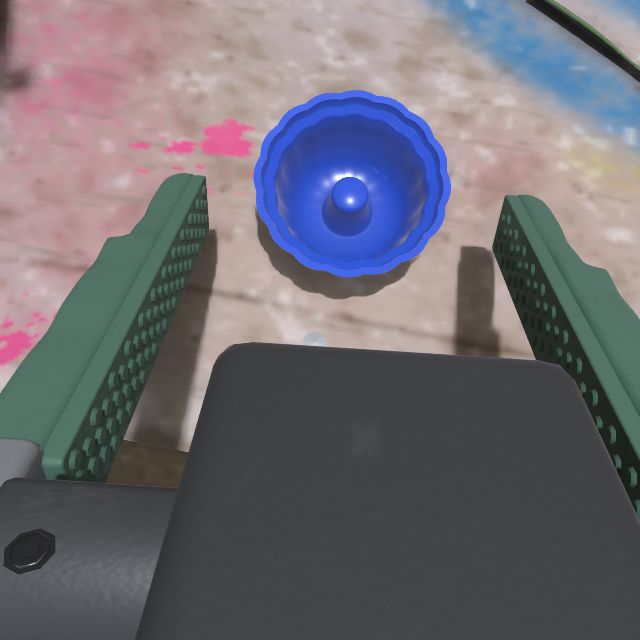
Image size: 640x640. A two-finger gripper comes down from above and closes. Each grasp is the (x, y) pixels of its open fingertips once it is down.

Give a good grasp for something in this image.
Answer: [[229, 187], [467, 225]]

